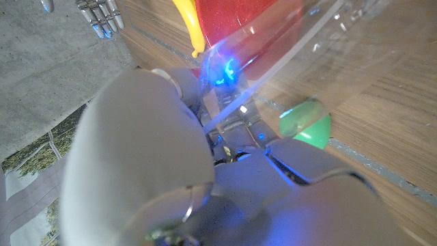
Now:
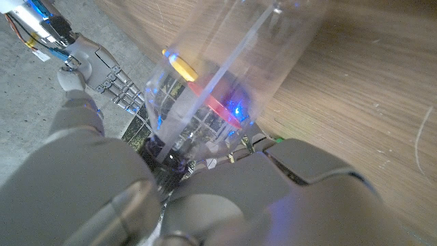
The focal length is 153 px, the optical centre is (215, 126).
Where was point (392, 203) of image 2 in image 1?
out of view
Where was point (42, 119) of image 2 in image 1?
out of view
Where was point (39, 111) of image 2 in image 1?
out of view
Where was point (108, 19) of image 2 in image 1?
out of view
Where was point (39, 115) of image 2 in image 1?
out of view
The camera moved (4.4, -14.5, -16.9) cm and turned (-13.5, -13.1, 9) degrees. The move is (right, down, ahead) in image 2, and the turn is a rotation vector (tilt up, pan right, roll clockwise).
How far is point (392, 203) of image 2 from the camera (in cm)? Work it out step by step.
Match in image 1: out of view, so can't triangulate
Estimated depth ≈ 23.8 cm
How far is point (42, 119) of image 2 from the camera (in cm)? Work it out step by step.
Match in image 1: out of view, so can't triangulate
Estimated depth ≈ 74.3 cm
